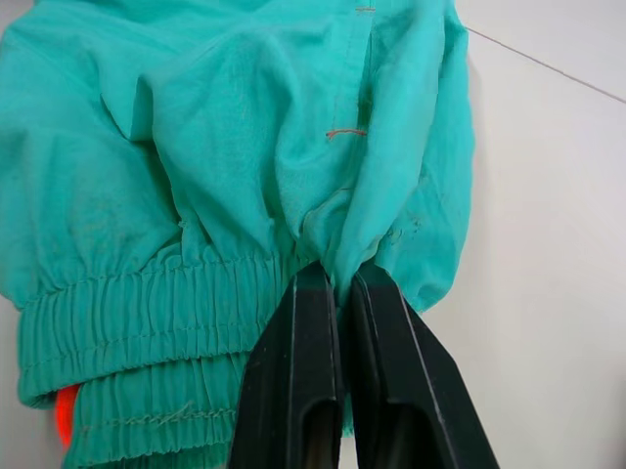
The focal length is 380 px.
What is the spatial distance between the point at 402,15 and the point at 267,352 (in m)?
0.128

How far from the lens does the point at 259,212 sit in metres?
0.106

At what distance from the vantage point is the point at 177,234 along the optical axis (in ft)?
0.378

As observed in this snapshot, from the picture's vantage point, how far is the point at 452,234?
11.7 centimetres

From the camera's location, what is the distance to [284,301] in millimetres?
74

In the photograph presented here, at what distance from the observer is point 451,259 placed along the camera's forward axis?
0.115 m

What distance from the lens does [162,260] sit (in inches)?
4.24

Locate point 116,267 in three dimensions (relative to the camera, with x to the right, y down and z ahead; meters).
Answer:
(-0.053, 0.009, 0.104)

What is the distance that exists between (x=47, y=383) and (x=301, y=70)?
115 mm

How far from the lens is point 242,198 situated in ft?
0.347

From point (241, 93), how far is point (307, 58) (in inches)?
1.12

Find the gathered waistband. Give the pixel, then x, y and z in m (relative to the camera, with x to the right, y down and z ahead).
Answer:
(147, 312), at (-0.042, 0.020, 0.098)

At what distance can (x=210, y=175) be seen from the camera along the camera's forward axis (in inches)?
4.27

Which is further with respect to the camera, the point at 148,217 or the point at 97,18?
the point at 97,18

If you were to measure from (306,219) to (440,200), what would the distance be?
48 mm

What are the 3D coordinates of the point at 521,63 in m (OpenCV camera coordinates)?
(0.137, -0.110, 0.242)

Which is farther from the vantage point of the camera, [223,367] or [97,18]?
[97,18]

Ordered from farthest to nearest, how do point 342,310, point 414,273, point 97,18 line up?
point 97,18, point 414,273, point 342,310
